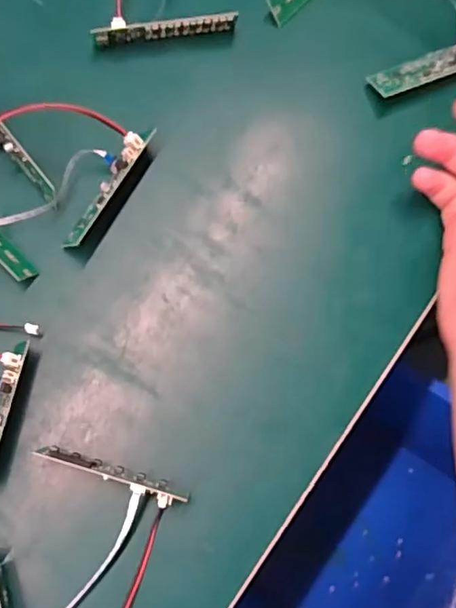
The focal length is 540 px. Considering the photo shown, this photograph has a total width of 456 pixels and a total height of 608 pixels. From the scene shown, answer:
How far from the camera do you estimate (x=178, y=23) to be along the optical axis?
14.68 inches

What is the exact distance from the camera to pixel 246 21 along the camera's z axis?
387 mm

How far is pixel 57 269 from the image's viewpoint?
32.1cm

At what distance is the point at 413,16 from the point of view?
394 mm

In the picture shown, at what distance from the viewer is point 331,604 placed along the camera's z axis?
0.878 meters

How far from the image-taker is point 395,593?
889mm

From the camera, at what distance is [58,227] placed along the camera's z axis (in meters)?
0.332

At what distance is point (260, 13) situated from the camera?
1.277 feet
